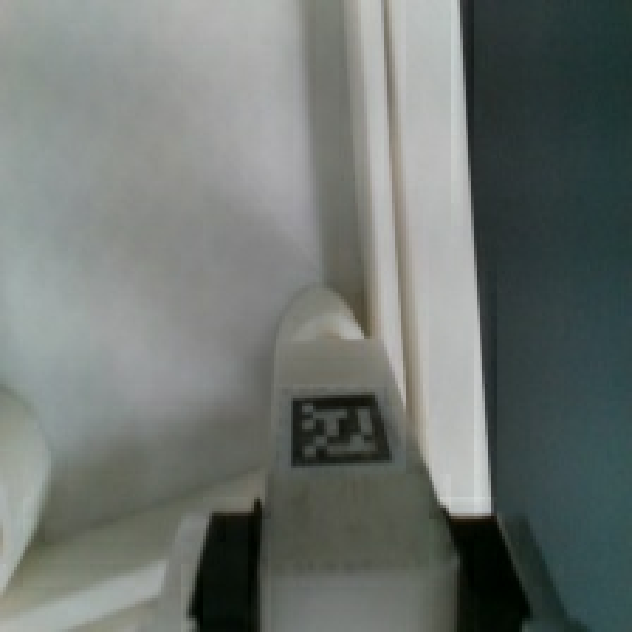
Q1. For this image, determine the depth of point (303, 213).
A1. Its depth is about 159mm.

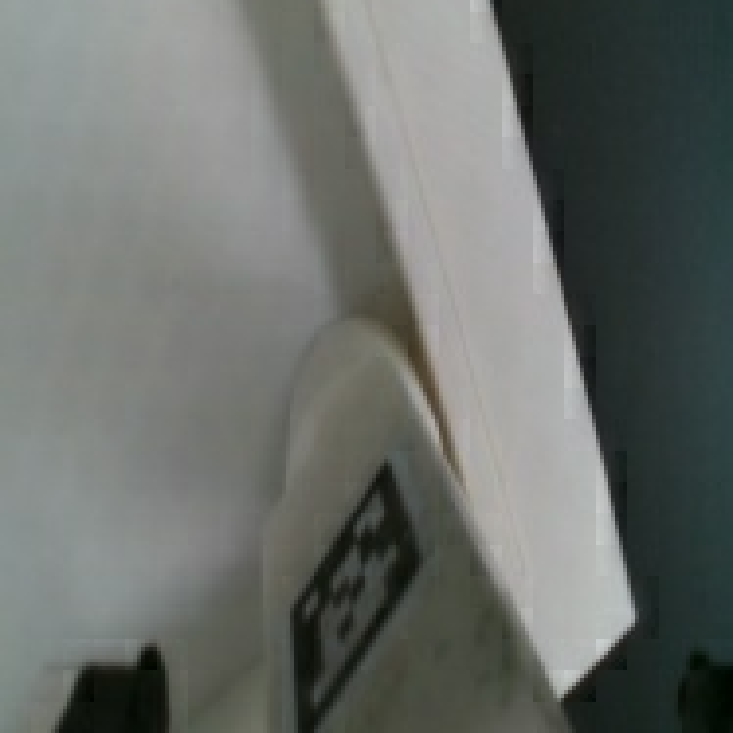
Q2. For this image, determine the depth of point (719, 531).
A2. Its depth is about 169mm.

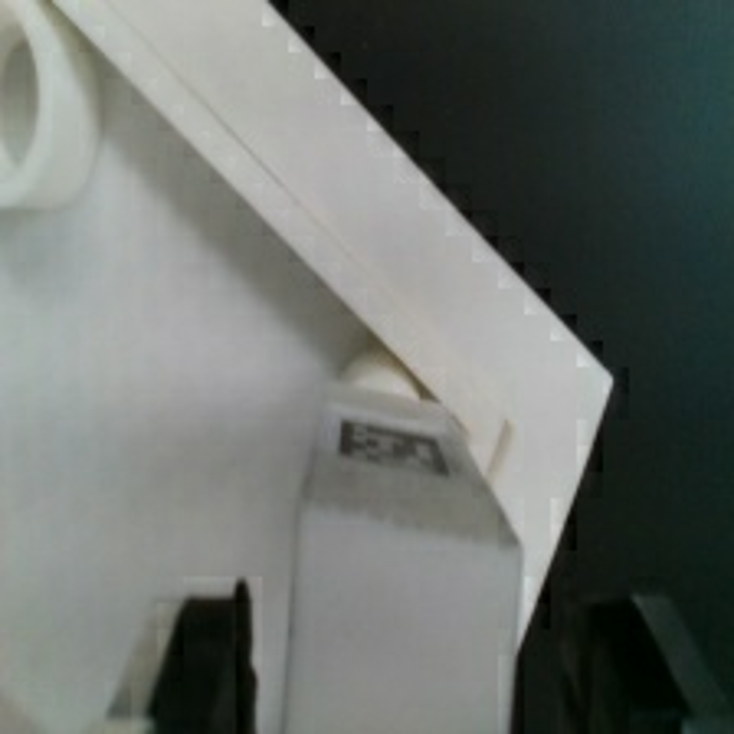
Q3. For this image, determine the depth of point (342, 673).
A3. Its depth is about 69mm.

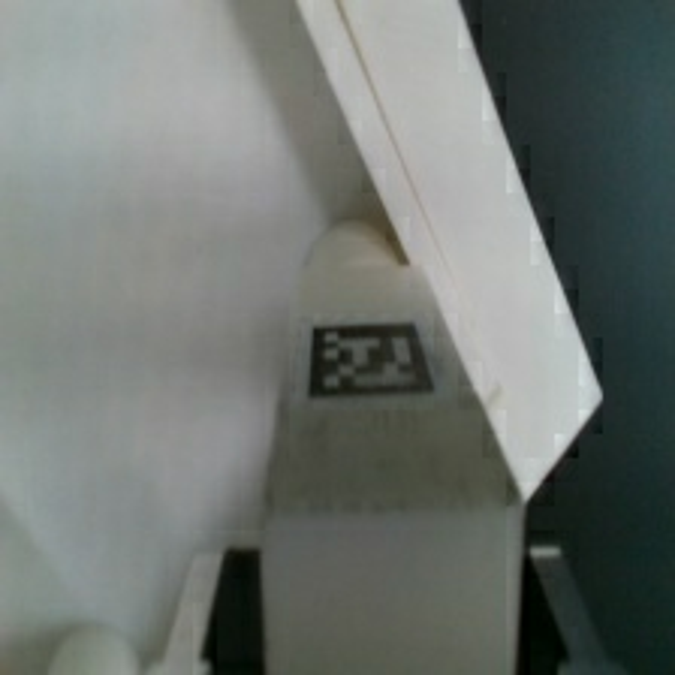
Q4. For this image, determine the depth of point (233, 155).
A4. Its depth is about 134mm.

